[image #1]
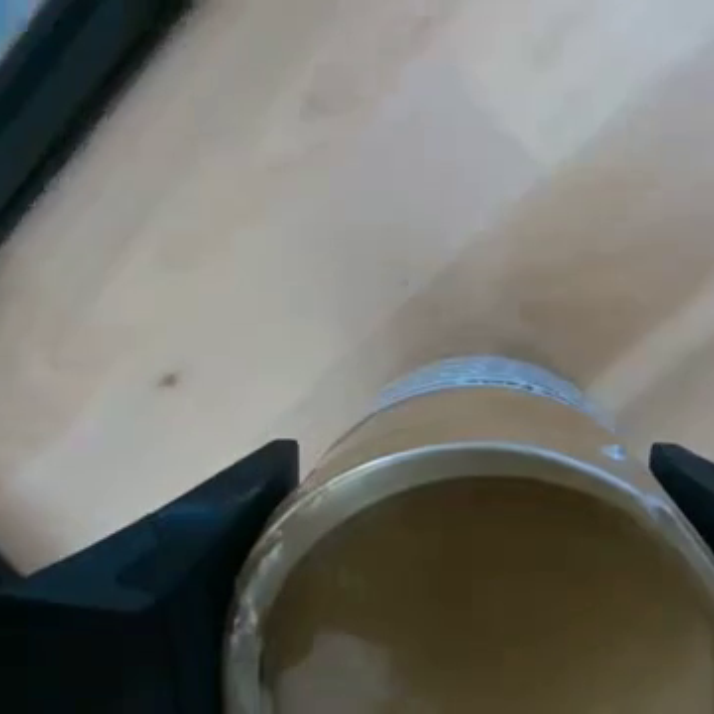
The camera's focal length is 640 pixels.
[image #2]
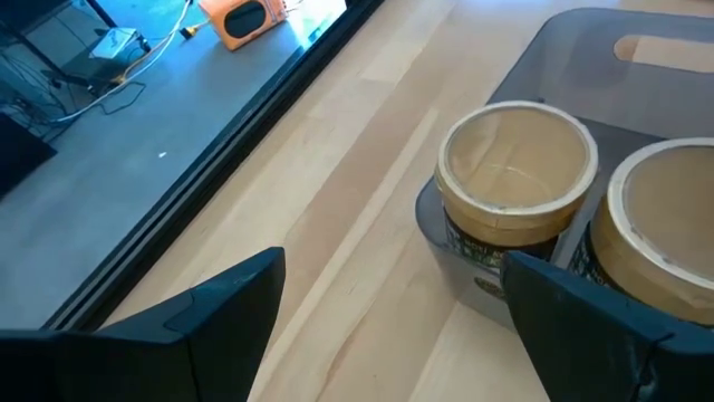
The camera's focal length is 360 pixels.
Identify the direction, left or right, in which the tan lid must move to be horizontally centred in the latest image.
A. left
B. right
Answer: A
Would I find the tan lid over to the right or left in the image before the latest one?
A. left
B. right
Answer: B
